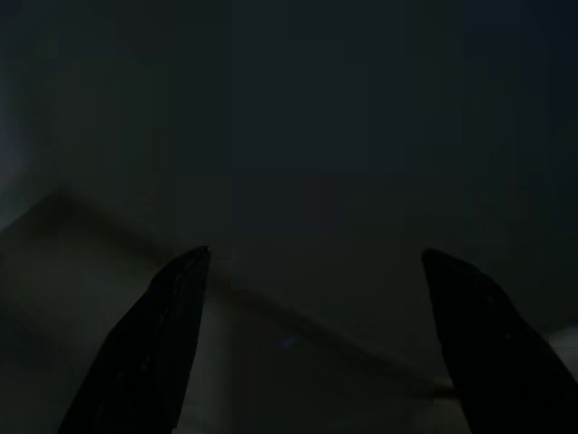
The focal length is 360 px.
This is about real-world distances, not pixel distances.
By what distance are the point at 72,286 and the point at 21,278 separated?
11.1 centimetres

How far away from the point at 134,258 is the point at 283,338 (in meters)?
0.408

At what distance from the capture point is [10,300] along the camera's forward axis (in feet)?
2.578

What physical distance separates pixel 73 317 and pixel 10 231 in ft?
0.788

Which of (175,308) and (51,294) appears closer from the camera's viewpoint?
(175,308)

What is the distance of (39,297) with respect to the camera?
79.5 centimetres

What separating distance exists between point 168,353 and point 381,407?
36.37 inches

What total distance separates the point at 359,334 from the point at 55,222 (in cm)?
78.5

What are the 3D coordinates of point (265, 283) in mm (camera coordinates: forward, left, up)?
(858, 56, -156)

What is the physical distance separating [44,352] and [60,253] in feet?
0.714

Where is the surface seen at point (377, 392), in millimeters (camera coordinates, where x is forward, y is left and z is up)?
(872, -214, -427)

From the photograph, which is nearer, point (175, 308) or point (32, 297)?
point (175, 308)

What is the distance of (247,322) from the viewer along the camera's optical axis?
2.816 feet

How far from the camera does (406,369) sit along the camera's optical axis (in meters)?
0.925

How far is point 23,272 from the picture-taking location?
2.620 ft

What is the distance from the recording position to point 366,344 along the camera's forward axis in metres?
0.911

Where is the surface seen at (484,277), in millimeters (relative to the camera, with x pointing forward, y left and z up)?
(86, -47, -14)

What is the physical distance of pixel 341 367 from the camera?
876 millimetres

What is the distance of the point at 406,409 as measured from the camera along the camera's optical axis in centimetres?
87.6

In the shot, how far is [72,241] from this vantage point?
0.839 metres
